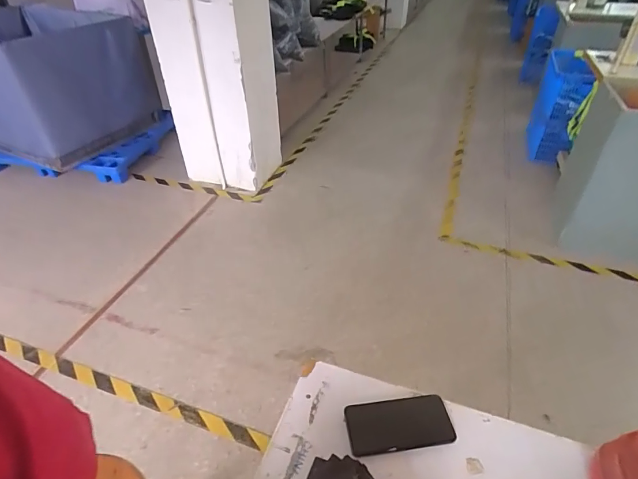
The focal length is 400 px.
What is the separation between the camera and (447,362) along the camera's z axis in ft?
5.11

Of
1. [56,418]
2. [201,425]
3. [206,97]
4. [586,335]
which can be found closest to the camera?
[56,418]

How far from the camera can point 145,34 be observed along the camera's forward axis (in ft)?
7.84

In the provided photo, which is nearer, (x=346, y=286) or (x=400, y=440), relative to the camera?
(x=400, y=440)

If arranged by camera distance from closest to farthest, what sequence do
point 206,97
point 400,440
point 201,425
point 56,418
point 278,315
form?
point 56,418 → point 400,440 → point 201,425 → point 278,315 → point 206,97

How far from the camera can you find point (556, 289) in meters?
2.12

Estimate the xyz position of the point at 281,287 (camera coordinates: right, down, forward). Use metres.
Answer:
(-0.193, 0.243, 2.018)

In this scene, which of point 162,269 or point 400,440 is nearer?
point 400,440

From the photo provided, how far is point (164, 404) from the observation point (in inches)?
58.13

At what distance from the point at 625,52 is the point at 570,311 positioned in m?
1.48

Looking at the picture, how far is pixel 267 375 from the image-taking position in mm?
1586

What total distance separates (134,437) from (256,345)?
21.45 inches

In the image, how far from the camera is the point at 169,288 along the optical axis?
6.589 feet

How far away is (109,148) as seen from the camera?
2.37 meters

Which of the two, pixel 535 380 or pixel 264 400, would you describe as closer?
pixel 264 400

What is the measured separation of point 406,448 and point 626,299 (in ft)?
6.45

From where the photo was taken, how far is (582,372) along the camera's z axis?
200.7cm

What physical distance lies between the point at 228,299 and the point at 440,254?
4.189 ft

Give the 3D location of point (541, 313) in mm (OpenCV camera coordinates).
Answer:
(1196, 399, 2127)

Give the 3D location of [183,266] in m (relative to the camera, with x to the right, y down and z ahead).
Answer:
(-0.767, 0.152, 2.241)

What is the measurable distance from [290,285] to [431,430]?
1.45 metres

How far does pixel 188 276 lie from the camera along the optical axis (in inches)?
85.39

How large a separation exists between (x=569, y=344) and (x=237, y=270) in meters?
1.82
